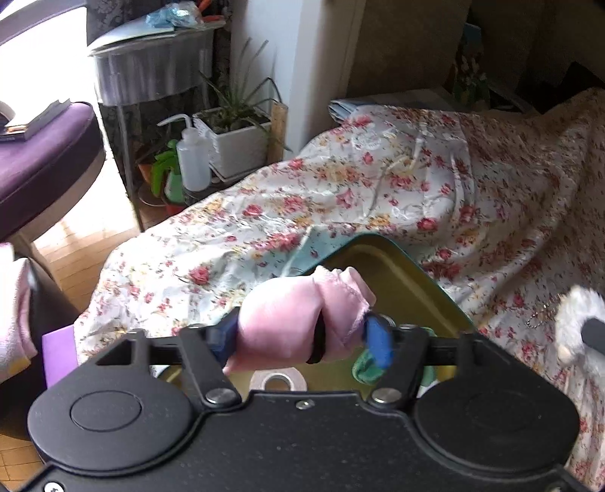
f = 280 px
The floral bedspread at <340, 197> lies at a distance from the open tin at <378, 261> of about 9.5 cm.
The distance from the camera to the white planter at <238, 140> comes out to 49.8 cm.
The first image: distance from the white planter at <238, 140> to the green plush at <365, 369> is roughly 44.6 cm
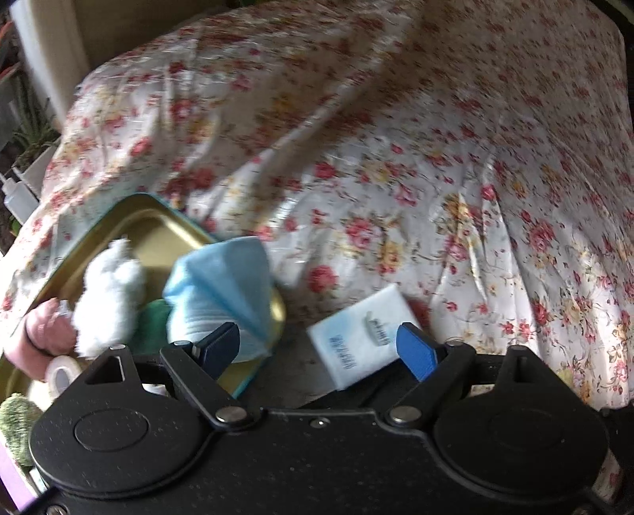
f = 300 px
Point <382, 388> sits 19.6 cm from the camera.
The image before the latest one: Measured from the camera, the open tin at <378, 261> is 32.5 cm away.
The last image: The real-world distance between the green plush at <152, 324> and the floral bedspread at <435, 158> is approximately 31.3 cm.
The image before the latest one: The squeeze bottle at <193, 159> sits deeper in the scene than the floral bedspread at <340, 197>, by 15.2 cm.
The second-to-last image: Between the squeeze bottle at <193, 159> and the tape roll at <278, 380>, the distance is 44.8 cm.
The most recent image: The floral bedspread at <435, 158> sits 29.9 cm from the camera.
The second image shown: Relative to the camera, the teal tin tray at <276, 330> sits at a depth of 19.5 cm.
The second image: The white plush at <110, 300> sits 16.6 cm from the camera.
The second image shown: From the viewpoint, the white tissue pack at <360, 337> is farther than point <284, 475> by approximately 15.9 cm.
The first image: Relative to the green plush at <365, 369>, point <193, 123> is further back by 29.8 cm.
